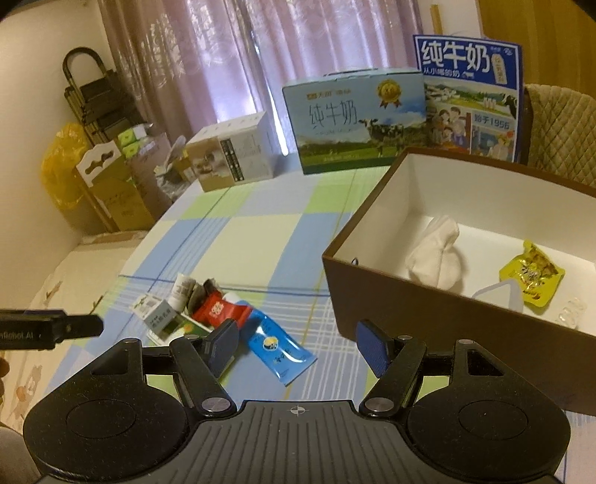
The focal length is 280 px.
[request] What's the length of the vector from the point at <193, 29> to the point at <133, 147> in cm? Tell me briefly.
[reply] I get 77.5 cm.
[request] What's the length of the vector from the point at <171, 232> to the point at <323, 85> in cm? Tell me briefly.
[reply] I get 42.8 cm.
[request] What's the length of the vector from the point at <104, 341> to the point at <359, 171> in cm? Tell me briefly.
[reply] I get 58.1 cm.
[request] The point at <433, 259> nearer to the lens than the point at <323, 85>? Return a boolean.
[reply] True
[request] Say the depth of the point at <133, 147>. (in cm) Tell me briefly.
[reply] The point at <133, 147> sits about 124.0 cm away.
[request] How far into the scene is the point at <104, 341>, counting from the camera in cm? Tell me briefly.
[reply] Depth: 36.0 cm.
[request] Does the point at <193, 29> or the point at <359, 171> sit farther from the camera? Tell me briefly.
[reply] The point at <193, 29>, by depth.
